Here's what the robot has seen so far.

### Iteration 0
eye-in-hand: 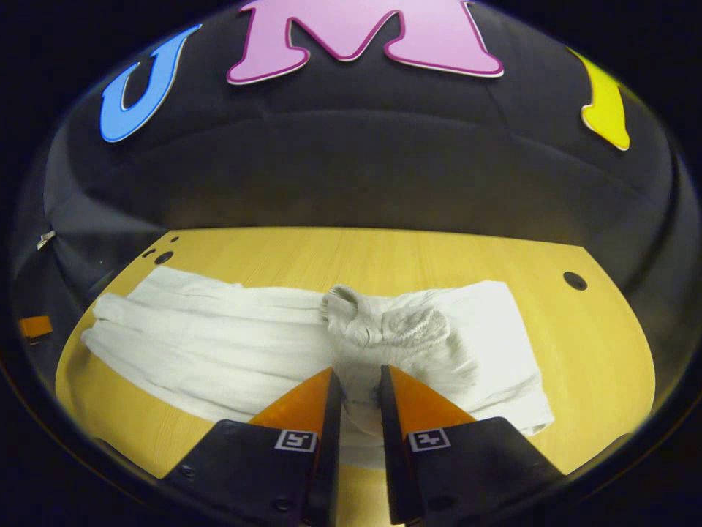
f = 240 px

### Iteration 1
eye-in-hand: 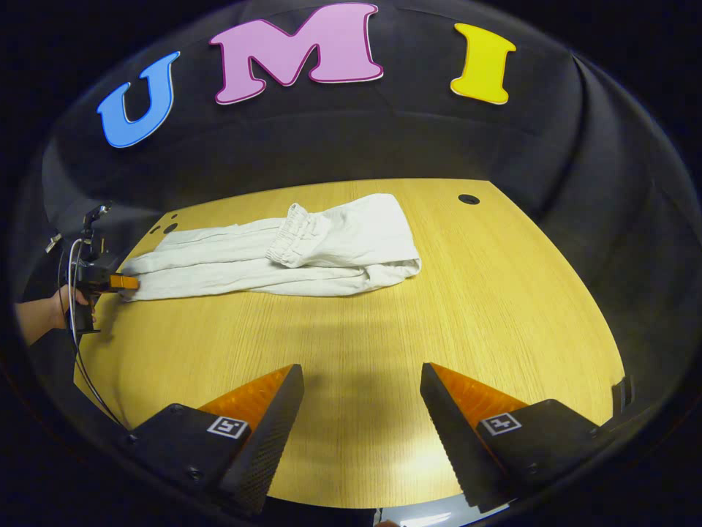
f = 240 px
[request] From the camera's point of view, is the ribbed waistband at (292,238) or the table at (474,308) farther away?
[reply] ribbed waistband
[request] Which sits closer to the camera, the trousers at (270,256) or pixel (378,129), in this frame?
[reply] trousers at (270,256)
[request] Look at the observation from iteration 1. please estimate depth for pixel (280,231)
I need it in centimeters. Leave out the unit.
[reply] 40.2
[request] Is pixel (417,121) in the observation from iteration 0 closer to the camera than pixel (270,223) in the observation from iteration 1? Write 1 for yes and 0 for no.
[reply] 1
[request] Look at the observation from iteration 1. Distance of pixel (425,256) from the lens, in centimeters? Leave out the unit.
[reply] 38.3
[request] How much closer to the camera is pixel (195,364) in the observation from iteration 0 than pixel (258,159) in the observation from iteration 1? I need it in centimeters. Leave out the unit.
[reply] 33.8
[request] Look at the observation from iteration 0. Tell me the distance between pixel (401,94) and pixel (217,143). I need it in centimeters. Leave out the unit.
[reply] 31.9
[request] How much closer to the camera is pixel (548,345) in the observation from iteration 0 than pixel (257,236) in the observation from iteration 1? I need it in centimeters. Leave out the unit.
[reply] 25.9
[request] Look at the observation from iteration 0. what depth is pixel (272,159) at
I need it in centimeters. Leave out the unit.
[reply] 34.4
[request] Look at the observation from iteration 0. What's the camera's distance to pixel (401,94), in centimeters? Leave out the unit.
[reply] 22.8
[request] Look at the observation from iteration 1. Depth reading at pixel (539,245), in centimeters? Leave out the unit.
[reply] 37.5
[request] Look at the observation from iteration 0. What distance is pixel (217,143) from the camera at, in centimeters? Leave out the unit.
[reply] 31.9
